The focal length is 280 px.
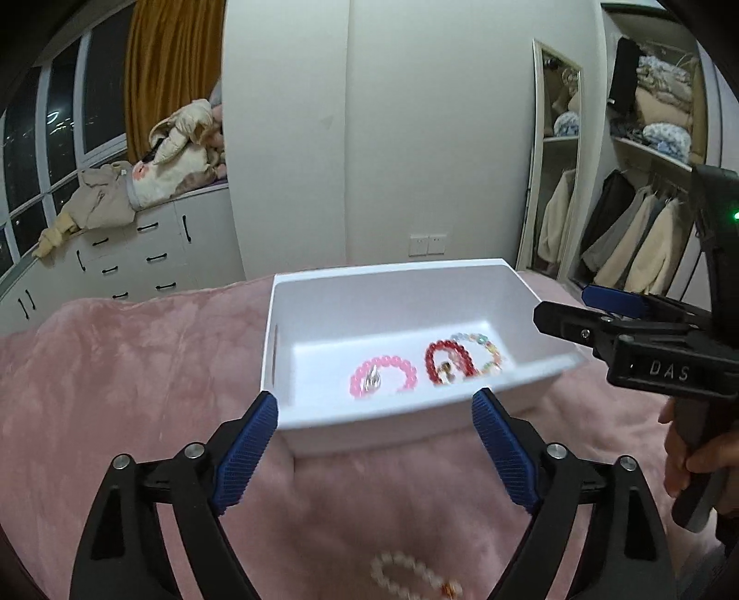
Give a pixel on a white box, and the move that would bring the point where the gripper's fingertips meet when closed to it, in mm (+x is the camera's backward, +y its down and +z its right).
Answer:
(369, 284), offset (-185, -73, -2)

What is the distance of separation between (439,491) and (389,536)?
61mm

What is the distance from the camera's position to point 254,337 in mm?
354

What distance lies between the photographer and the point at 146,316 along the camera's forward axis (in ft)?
1.25

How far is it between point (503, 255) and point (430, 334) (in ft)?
3.84

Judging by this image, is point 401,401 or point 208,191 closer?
point 401,401

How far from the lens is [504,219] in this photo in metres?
1.18

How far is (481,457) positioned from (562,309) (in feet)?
0.58

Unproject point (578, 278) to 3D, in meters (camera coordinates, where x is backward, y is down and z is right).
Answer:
(-1.443, -0.259, 1.317)

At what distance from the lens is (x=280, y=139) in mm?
704

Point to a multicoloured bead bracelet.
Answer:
(492, 350)

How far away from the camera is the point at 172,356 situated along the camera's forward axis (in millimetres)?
317

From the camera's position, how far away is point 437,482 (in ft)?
0.73

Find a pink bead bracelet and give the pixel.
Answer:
[401, 367]

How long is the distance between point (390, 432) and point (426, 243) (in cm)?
108.2

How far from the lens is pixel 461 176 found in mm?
1016

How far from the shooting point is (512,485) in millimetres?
72

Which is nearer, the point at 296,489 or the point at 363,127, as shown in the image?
the point at 296,489

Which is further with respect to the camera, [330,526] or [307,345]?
[307,345]

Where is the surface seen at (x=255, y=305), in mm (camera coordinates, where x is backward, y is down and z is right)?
(-403, -20, -176)

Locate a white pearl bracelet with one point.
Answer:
(401, 575)

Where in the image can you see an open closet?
[647,222]

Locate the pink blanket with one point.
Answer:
(115, 378)
